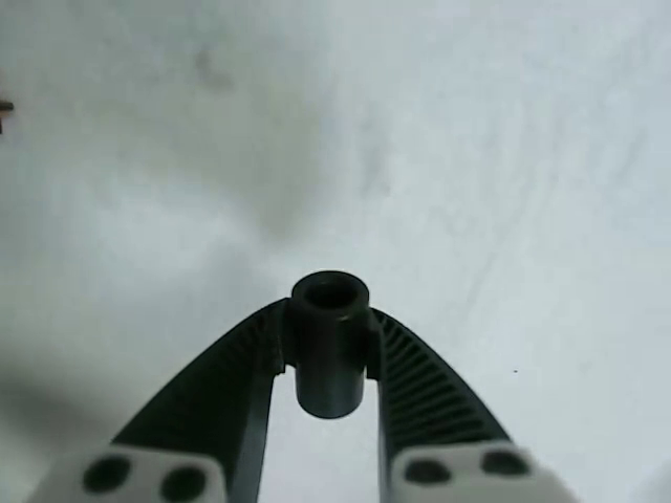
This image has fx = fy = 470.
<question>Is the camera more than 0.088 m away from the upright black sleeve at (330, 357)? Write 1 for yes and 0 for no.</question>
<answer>1</answer>
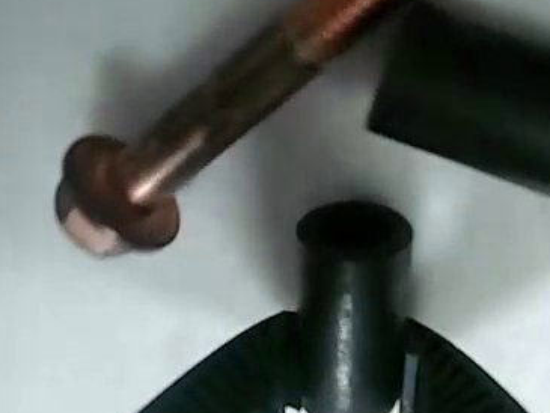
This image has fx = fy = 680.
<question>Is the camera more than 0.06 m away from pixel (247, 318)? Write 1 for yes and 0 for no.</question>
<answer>1</answer>
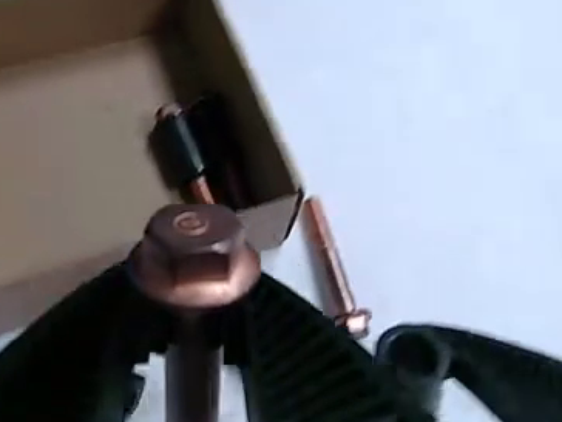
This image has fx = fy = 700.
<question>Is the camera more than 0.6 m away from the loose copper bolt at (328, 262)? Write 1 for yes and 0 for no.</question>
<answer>0</answer>
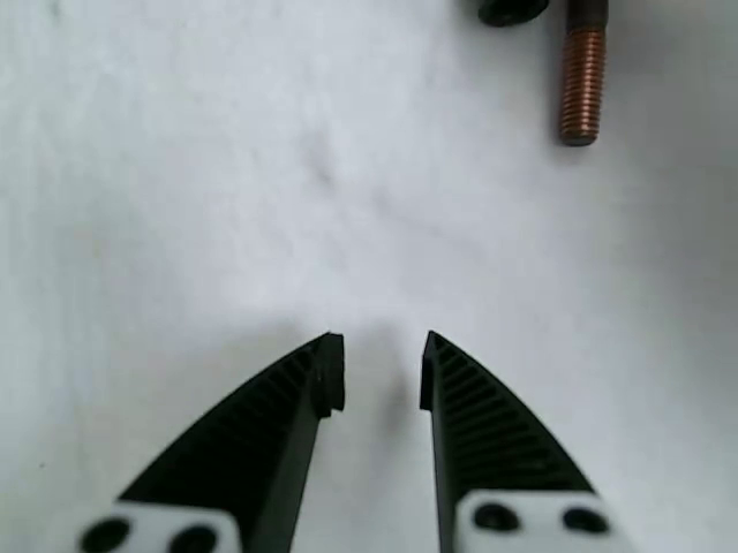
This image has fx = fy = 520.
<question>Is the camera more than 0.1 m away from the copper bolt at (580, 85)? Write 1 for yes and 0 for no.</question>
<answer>1</answer>
